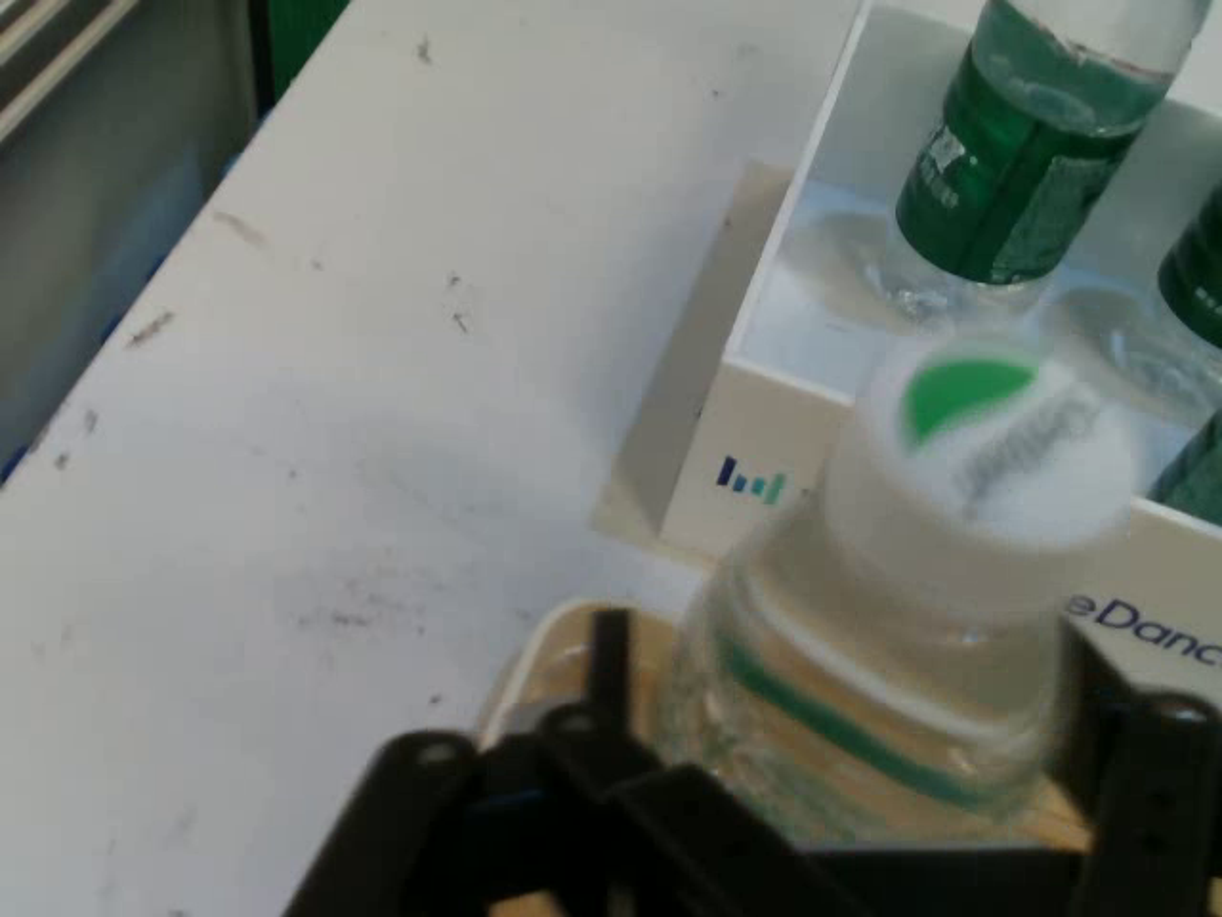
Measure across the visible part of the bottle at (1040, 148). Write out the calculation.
True span ≈ 5.7 cm
Edge pixels: (946, 101), (1108, 182)
Span in pixels = √((1108 - 946)² + (182 - 101)²) = 181 px
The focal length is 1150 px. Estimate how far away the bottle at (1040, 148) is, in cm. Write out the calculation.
Depth = focal length · true span / span in pixels = 1150 · 5.7 / 181 = 36.2 cm
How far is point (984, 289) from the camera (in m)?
0.40
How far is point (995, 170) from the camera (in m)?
0.37
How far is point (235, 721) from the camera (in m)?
0.30
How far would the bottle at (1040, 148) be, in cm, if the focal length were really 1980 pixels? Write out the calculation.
Depth = focal length · true span / span in pixels = 1980 · 5.7 / 181 = 62.4 cm
